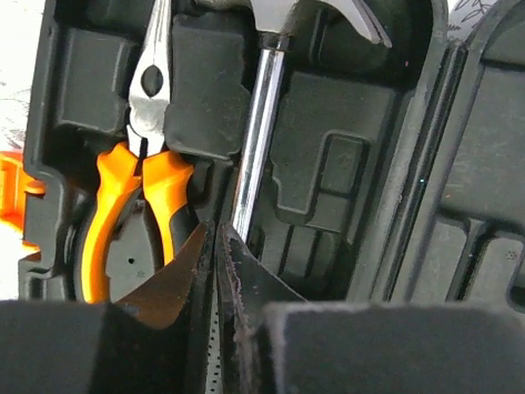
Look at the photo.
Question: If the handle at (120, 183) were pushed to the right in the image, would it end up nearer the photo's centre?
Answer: yes

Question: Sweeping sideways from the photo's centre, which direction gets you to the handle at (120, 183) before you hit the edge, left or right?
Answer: left

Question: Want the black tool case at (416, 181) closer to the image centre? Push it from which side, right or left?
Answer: right

